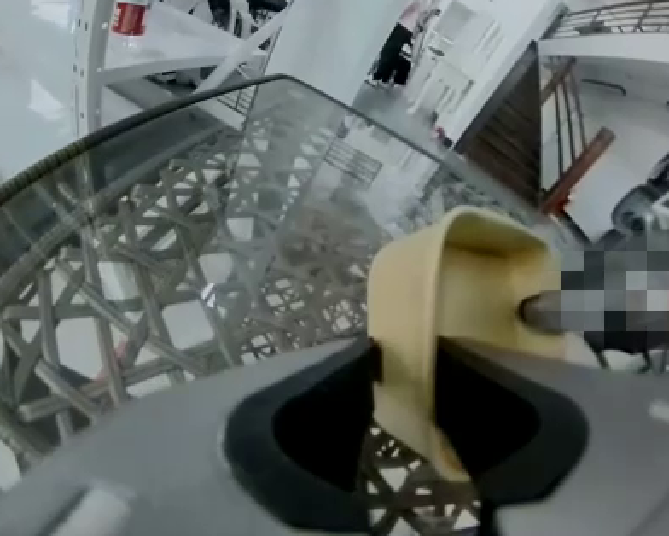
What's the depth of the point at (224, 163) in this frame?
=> 22.0 centimeters from the camera.
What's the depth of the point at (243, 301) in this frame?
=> 16.3 centimeters from the camera.
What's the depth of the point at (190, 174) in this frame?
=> 19.3 centimeters from the camera.
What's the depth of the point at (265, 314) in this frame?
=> 16.5 centimeters from the camera.
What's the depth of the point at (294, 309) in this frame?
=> 17.6 centimeters from the camera.
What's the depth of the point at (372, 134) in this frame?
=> 43.0 centimeters from the camera.
